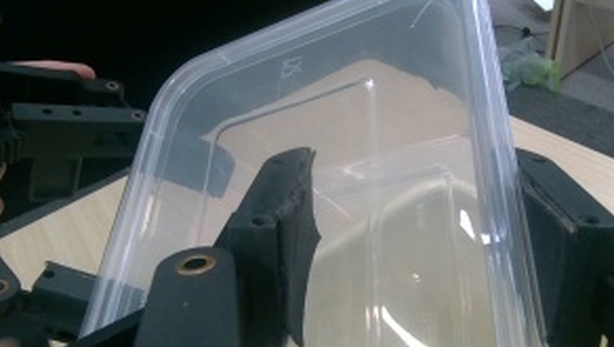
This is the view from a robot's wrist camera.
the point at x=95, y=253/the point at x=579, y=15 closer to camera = point at x=95, y=253
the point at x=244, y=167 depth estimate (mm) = 184
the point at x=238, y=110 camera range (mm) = 182
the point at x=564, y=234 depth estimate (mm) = 68
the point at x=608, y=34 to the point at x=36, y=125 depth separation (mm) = 1601
